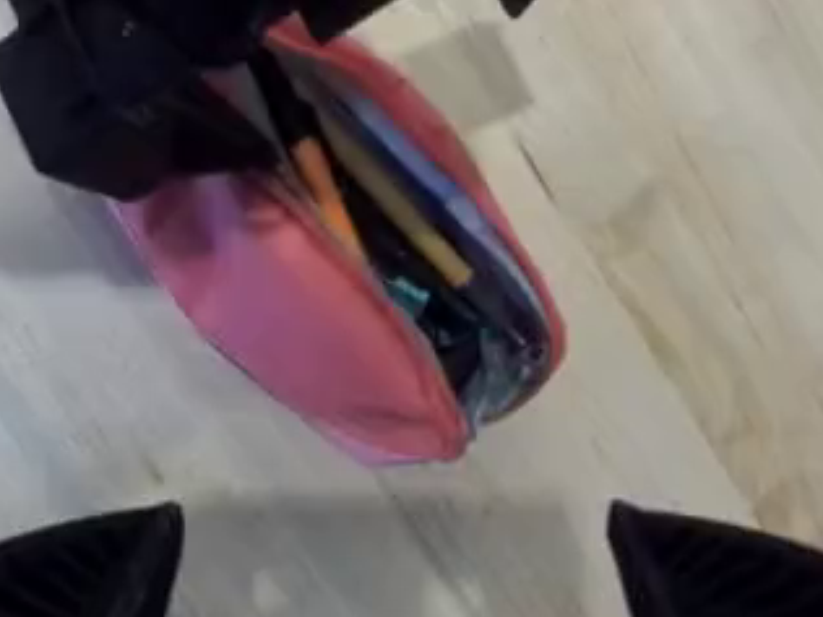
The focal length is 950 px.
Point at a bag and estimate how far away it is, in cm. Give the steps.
Position in the image: (399, 342)
Edges: (252, 377), (463, 146)
Size in the image = √((463 − 252)² + (377 − 146)²) = 313 px
True size ≈ 11.9 cm
Distance = focal length × true size ÷ size in the image = 950 × 11.9 ÷ 313 = 36.1 cm
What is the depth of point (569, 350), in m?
0.423
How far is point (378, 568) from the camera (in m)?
0.412
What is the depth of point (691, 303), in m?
0.431
